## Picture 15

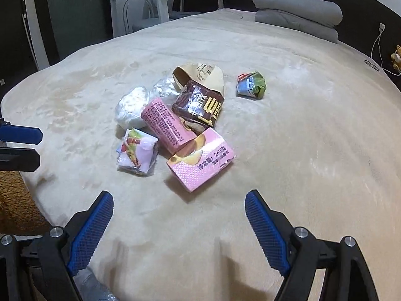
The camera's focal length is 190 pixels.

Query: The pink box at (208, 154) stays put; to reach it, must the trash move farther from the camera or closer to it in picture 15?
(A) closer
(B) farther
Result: A
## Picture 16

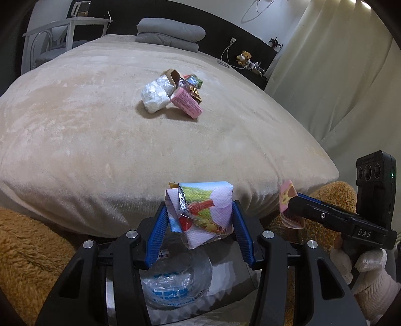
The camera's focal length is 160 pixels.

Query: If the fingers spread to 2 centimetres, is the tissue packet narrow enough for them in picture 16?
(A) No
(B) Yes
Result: A
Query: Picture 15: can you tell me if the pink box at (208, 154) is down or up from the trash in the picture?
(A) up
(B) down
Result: B
